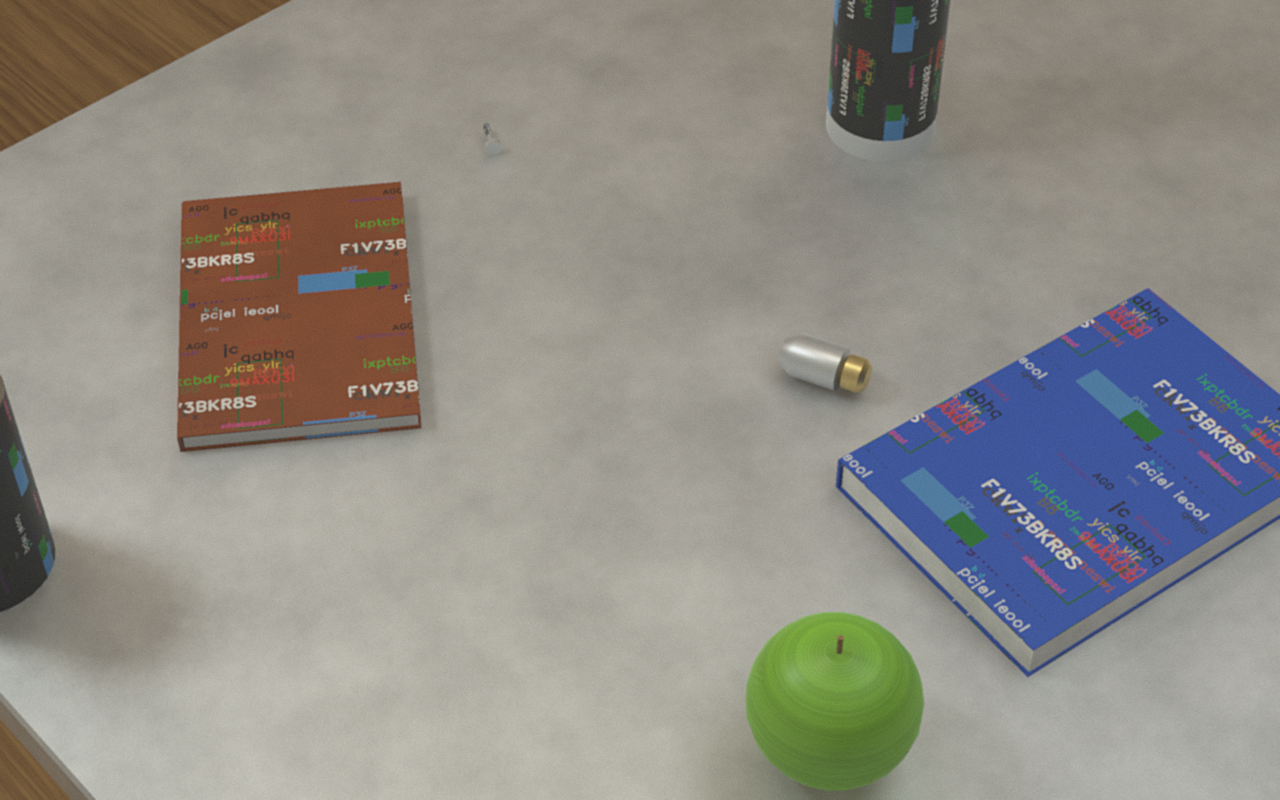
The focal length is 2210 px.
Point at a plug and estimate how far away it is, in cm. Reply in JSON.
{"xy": [824, 363], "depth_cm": 111.1}
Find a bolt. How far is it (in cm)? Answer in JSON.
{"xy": [491, 141], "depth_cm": 124.5}
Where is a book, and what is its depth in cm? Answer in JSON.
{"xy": [1078, 478], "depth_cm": 105.6}
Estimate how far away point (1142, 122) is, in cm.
126.7
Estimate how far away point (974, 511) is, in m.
1.04
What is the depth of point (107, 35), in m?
2.44
